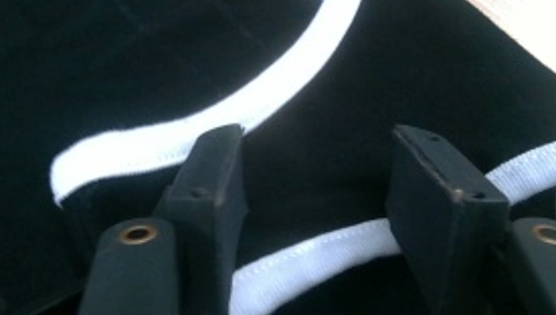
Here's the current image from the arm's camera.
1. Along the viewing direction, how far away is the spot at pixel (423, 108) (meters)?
Maybe 0.117m.
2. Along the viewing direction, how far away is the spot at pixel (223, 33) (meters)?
Maybe 0.135m.
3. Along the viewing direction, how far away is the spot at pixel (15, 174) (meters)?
Maybe 0.105m.
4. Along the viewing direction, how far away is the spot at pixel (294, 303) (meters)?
Maybe 0.090m.
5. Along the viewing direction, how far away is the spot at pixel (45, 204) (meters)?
Maybe 0.100m.
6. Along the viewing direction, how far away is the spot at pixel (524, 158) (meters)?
Maybe 0.092m.
